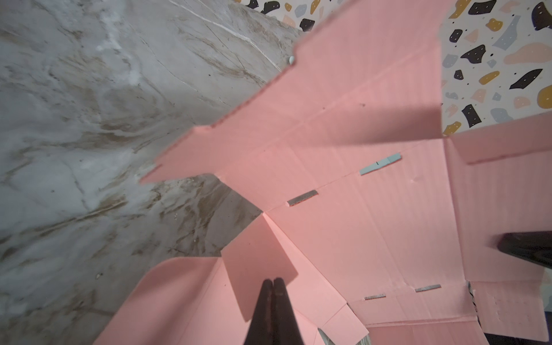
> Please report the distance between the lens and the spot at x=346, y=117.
The camera is 77 mm from the spot at x=346, y=117.
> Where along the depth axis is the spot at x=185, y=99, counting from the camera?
That's 242 mm.
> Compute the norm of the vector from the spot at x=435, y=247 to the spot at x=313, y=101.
They're about 128 mm apart.
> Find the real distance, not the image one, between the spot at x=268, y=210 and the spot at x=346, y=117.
roughly 73 mm
